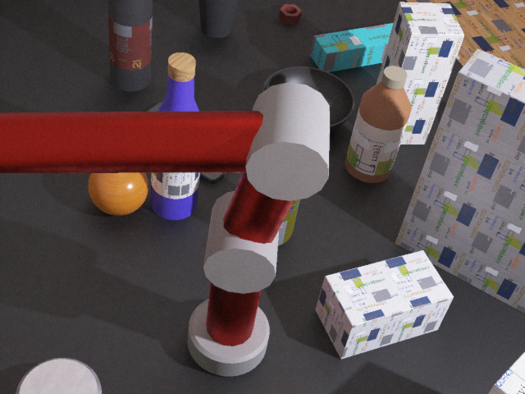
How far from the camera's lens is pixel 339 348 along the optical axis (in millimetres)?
937

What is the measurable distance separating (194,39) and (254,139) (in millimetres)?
671

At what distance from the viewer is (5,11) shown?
129.9 cm

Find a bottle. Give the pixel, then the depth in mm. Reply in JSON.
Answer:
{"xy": [379, 128], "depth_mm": 1064}

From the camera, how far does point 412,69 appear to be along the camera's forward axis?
1.092 m

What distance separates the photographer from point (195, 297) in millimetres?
974

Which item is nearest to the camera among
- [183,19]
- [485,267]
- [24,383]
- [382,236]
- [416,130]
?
[24,383]

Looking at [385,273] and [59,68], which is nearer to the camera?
[385,273]

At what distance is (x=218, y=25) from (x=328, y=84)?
20.5 centimetres

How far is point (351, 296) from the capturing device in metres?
0.916

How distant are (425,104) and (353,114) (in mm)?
125

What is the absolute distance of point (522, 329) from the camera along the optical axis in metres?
0.998

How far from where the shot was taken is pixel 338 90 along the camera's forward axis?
122.4cm

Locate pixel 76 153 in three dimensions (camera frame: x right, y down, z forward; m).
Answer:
(-0.155, -0.037, 0.689)

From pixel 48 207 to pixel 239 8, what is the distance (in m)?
0.523

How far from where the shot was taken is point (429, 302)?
3.028 ft

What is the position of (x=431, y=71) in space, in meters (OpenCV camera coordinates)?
(0.224, -0.167, 1.098)
